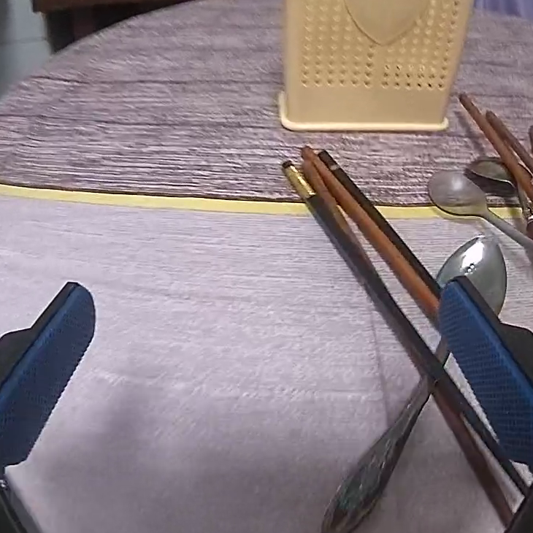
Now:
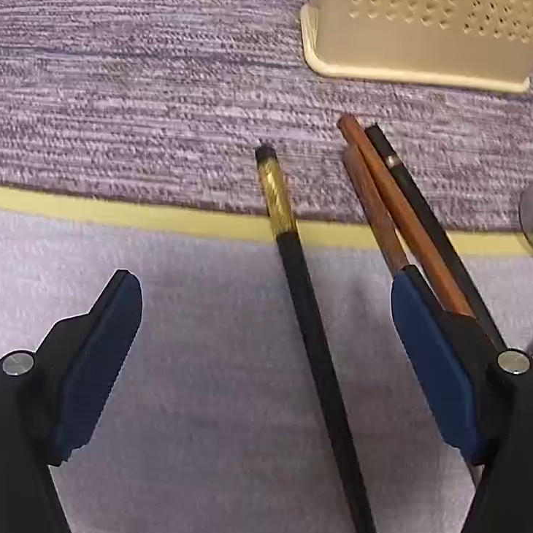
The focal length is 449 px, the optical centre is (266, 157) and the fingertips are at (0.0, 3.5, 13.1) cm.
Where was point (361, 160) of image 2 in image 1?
[314, 169]
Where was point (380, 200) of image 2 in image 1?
[326, 190]
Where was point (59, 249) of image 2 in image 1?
[117, 220]
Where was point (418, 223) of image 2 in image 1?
[354, 201]
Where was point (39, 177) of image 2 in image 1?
[104, 185]
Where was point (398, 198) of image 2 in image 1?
[339, 188]
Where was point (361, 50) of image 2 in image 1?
[315, 111]
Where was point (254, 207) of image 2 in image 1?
[245, 196]
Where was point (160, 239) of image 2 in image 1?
[183, 213]
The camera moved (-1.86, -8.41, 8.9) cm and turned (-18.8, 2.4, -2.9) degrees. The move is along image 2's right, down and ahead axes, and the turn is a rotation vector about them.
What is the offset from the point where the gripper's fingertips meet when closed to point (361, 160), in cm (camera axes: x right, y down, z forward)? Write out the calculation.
Match in image 1: (314, 169)
Lens distortion: small
Corrected for the turn = (314, 169) rotated by (18.8, -2.4, 2.9) degrees = (300, 20)
Parallax in y = 20 - 160 = -140 px
Pixels from centre = 20 - 157 = -137 px
Depth = (focal length * move down - pixels from centre * move ahead) / parallax = (449 * (-8.41) - (-137) * 8.9) / (-140) = (-3776.09 - (-1219.3)) / (-140) = -2556.79 / (-140) = 18.3 cm
Right of the camera = (x - centre x) * depth / focal length = (361 - 266) * 18.3 / 449 = 3.9 cm
Down from the camera = (y - centre y) * depth / focal length = (160 - 157) * 18.3 / 449 = 0.1 cm
From the fingertips = (right, down, depth) - fingertips = (3.9, 0.1, 18.3) - (0.0, 3.5, 13.1) = (3.9, -3.4, 5.2) cm
If I closed now, would that point be between the fingertips? no
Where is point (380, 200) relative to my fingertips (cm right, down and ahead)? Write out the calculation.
Match in image 1: (326, 190)
Lens distortion: small
Corrected for the turn = (326, 190) rotated by (18.8, -2.4, 2.9) degrees = (310, 43)
Parallax in y = 43 - 200 = -157 px
Pixels from centre = 43 - 157 = -114 px
Depth = (focal length * move down - pixels from centre * move ahead) / parallax = (449 * (-8.41) - (-114) * 8.9) / (-157) = (-3776.09 - (-1014.6)) / (-157) = -2761.49 / (-157) = 17.6 cm
Right of the camera = (x - centre x) * depth / focal length = (380 - 266) * 17.6 / 449 = 4.5 cm
Down from the camera = (y - centre y) * depth / focal length = (200 - 157) * 17.6 / 449 = 1.7 cm
From the fingertips = (right, down, depth) - fingertips = (4.5, 1.7, 17.6) - (0.0, 3.5, 13.1) = (4.5, -1.8, 4.5) cm
If I closed now, would that point be between the fingertips? no
